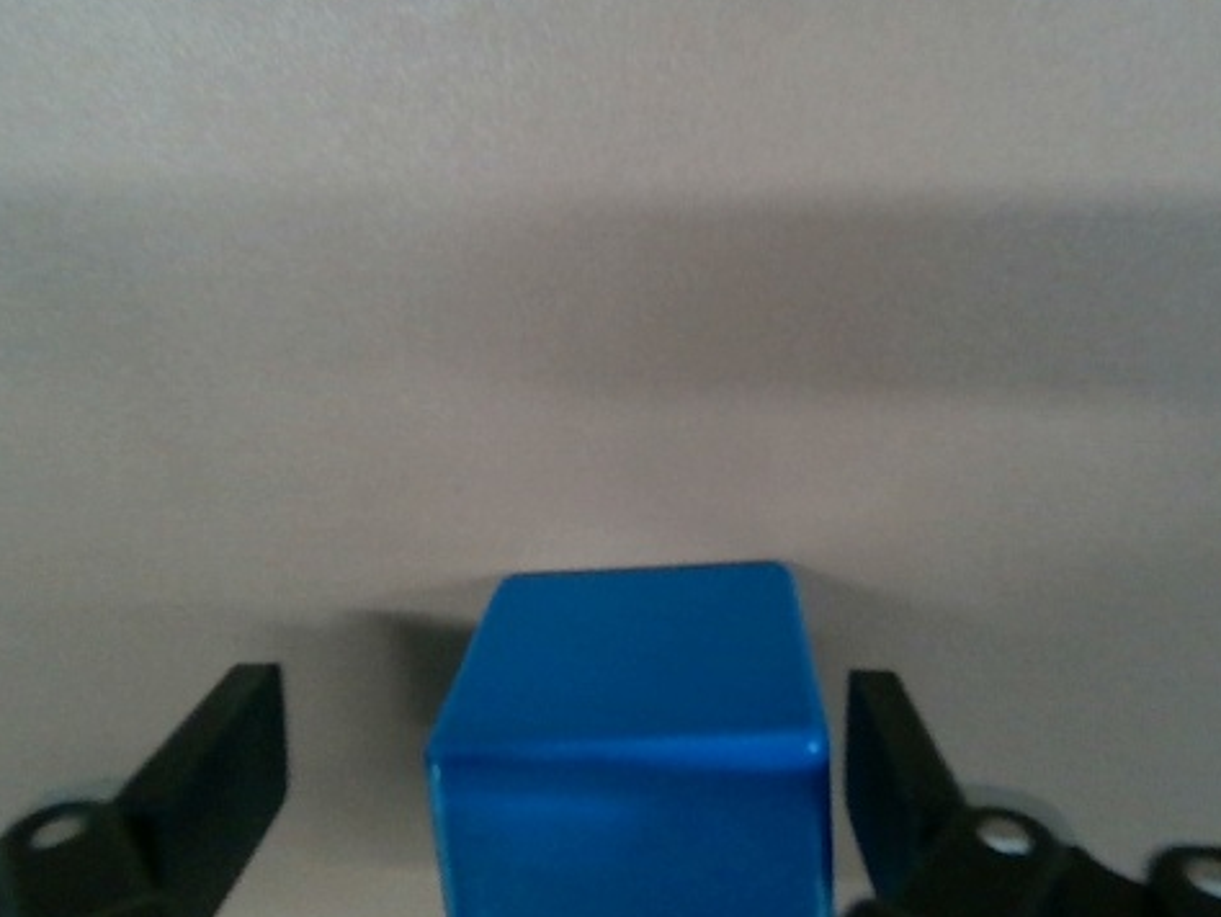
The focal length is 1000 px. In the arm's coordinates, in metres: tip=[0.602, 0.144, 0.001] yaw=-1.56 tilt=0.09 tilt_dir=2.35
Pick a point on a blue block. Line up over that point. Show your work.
Blue block: pixel (624, 758)
Going straight down, the gripper lands at: (577, 699)
Offset right in the image ≈ 0.011 m
Offset up in the image ≈ 0.017 m (as if seen from straight overhead; perspective puts the point's pixel below the landing spot)
Image right, in the arm's axes = (cos(yaw), sin(yaw)) = (cos(-1.56), sin(-1.56)) = (0.011, -1.000)
Image up, in the arm's axes = (-sin(yaw), cos(yaw)) = (1.000, 0.011)
Move = offset right × image right + offset up × image up = 0.011 × (0.011, -1.000) + 0.017 × (1.000, 0.011) = (0.017, -0.011) m
Goal = tip + move = (0.602, 0.144) + (0.017, -0.011) = (0.619, 0.133) m
Distance to move = √(0.017² + (-0.011)²) = 0.02025 m
Lined up already (within 0.02 m)? 0.02025 ≥ 0.02, so no
